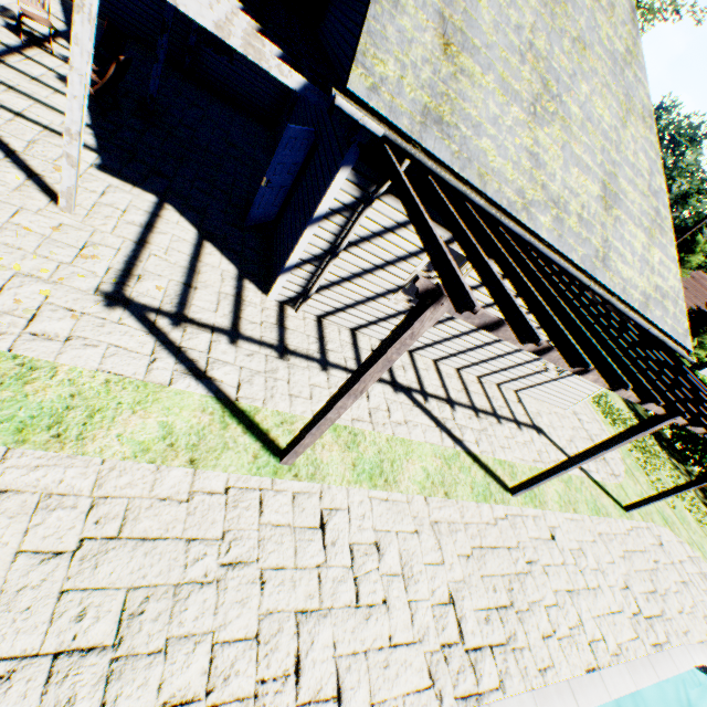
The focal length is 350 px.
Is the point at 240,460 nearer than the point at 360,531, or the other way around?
the point at 240,460

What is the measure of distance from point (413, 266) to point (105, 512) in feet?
18.2

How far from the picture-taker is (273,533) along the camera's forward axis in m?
3.92

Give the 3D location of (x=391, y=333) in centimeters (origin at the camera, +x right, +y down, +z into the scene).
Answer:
(35, -19, 321)

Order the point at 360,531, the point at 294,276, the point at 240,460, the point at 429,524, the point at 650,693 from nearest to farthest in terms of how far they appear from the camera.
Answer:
the point at 240,460 < the point at 360,531 < the point at 429,524 < the point at 294,276 < the point at 650,693

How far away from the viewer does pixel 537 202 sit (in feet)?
19.6

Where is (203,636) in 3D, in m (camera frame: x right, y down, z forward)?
(-1.29, 2.45, 3.05)

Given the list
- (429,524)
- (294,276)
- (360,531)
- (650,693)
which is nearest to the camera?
(360,531)

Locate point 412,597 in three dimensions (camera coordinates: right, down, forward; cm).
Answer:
(73, 300, 436)

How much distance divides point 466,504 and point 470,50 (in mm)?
7045

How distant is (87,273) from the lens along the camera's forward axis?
471 cm

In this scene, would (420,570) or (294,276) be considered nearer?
(420,570)

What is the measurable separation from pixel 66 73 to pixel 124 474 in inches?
360

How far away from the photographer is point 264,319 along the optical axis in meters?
6.09

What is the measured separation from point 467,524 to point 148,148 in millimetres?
9577

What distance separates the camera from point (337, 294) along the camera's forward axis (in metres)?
6.67

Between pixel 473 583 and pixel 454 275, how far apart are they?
14.9 ft

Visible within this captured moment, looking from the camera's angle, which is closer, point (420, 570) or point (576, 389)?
point (420, 570)

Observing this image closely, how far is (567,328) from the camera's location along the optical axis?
173 inches

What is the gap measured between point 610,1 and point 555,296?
25.0 ft

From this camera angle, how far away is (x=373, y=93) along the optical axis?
14.2 ft

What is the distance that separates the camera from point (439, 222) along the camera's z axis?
5859mm

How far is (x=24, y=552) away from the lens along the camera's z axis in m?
2.78
